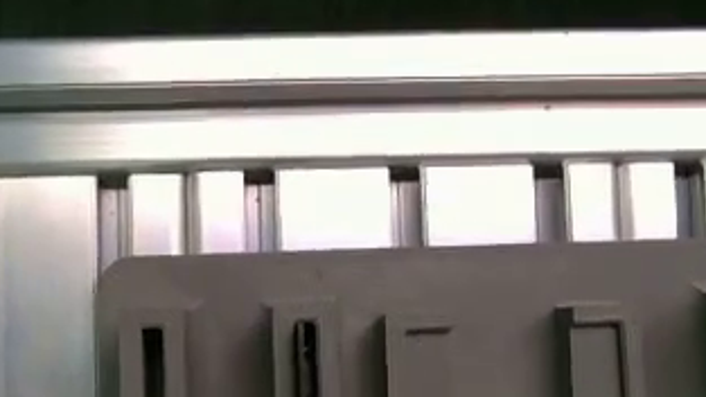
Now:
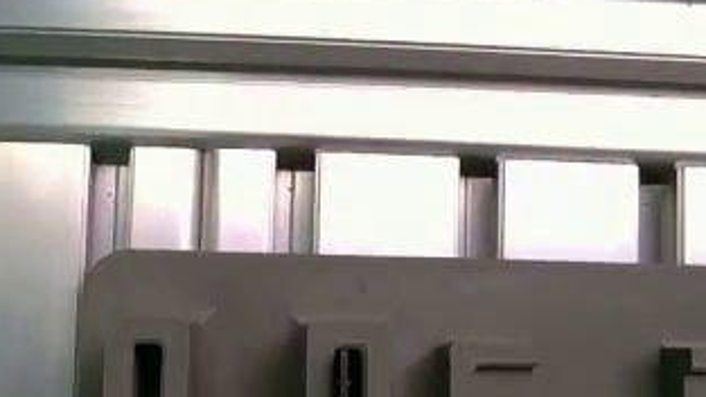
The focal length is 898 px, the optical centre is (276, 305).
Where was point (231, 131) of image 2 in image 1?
[206, 158]
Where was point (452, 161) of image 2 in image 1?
[383, 170]
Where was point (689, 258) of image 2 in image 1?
[576, 235]
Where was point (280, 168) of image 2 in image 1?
[248, 183]
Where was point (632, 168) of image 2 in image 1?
[528, 167]
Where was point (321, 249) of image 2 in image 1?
[283, 246]
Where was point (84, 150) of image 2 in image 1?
[91, 179]
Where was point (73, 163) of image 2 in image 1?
[83, 190]
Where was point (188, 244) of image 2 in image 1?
[178, 249]
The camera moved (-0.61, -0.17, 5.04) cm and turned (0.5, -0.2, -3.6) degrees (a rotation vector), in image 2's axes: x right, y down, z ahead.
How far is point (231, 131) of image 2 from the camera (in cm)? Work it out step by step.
In image 1: (206, 158)
Lens distortion: small
Corrected for the turn = (206, 158) rotated by (-0.5, 0.2, 3.6) degrees = (218, 162)
Parallax in y = 162 - 131 = 31 px
Pixels from centre = 162 - 305 = -143 px
Depth = (focal length * move down - pixels from centre * move ahead) / parallax = (898 * (-0.17) - (-143) * 5.04) / 31 = (-152.66 - (-720.72)) / 31 = 568.06 / 31 = 18.3 cm
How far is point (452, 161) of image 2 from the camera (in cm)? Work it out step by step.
In image 1: (383, 170)
Lens distortion: small
Corrected for the turn = (383, 170) rotated by (-0.5, 0.2, 3.6) degrees = (394, 185)
Parallax in x = 394 - 452 = -58 px
Pixels from centre = 394 - 276 = 118 px
Depth = (focal length * move right - pixels from centre * move ahead) / parallax = (898 * (-0.61) - 118 * 5.04) / (-58) = (-547.78 - 594.72) / (-58) = -1142.5 / (-58) = 19.7 cm
